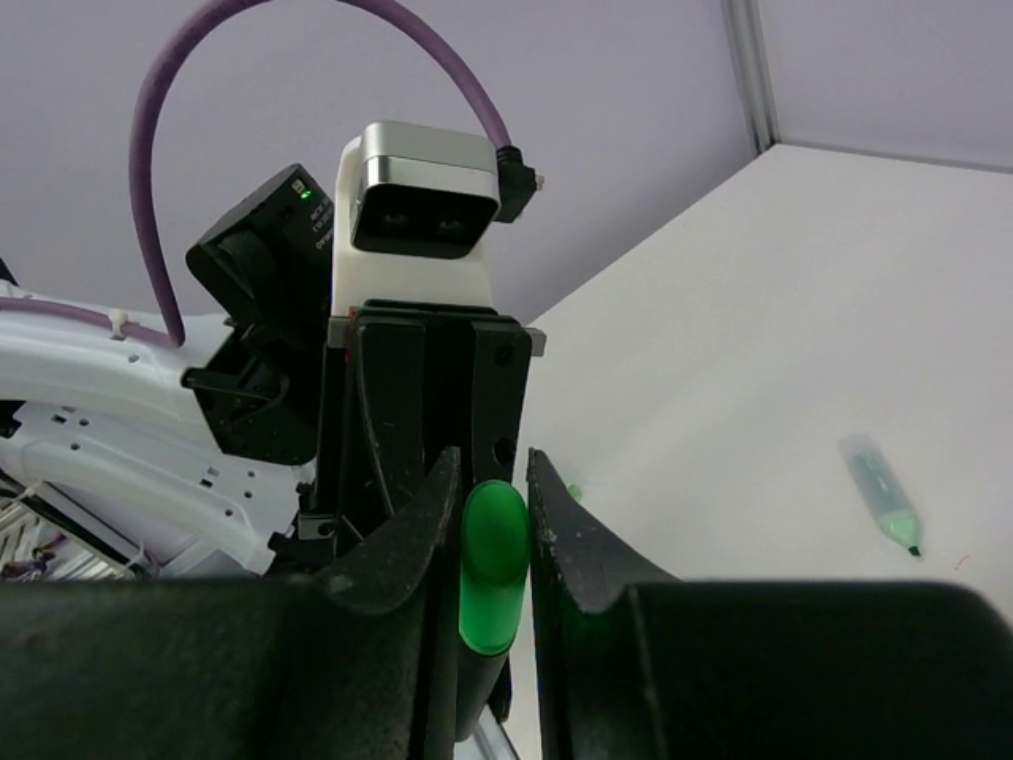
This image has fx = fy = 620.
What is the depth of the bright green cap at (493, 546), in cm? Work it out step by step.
Actual size ≈ 3.7 cm
Opposite edges: (492, 654), (495, 482)
Apparent size = √((495 - 492)² + (654 - 482)²) = 172 px
Depth = focal length × actual size / apparent size = 620 × 3.7 / 172 = 13.3 cm
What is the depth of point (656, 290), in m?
0.73
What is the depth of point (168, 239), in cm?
63.1
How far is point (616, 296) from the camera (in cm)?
75.5
